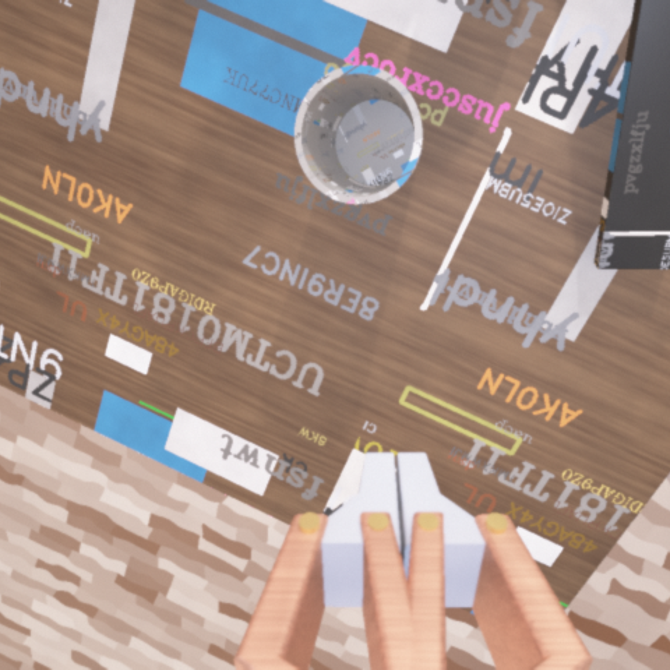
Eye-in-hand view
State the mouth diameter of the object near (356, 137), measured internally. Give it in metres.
0.061 m.
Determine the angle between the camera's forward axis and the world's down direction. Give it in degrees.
22 deg.
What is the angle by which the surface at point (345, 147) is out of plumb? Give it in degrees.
90 deg.
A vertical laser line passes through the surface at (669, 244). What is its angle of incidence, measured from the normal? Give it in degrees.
10 deg.
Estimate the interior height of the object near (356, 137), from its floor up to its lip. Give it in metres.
0.061 m.
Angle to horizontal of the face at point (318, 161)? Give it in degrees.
86 deg.
